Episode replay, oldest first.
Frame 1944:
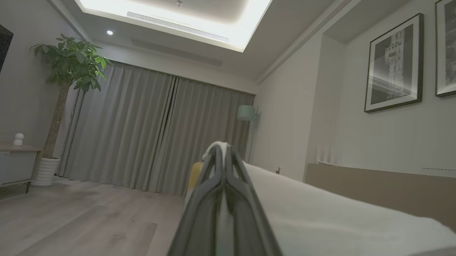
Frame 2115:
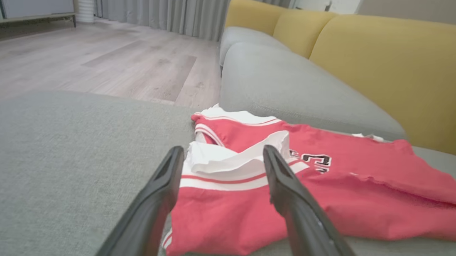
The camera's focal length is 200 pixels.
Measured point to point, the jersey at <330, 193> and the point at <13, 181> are 0.30 m apart.
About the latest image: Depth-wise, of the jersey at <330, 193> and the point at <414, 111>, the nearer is the jersey at <330, 193>.
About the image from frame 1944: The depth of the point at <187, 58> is 3.54 m.
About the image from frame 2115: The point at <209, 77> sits 1.69 m from the camera.
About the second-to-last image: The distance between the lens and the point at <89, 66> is 2.56 m.
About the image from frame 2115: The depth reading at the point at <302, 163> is 0.23 m.
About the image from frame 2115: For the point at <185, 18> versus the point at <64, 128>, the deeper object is the point at <185, 18>.
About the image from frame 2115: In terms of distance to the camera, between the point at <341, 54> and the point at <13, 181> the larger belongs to the point at <341, 54>.
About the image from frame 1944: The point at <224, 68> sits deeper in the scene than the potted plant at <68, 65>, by 1.22 m.
